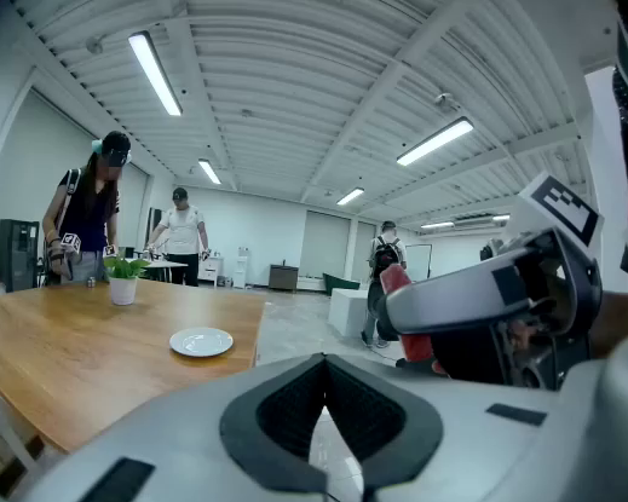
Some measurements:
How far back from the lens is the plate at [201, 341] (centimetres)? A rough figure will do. 39 centimetres.
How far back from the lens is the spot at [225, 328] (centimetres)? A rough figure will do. 51 centimetres.
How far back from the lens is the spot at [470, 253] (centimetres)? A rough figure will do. 389 centimetres.
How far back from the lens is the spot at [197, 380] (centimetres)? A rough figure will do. 25 centimetres.
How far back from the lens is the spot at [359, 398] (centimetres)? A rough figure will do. 6 centimetres.
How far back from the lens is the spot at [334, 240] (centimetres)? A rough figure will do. 518 centimetres.
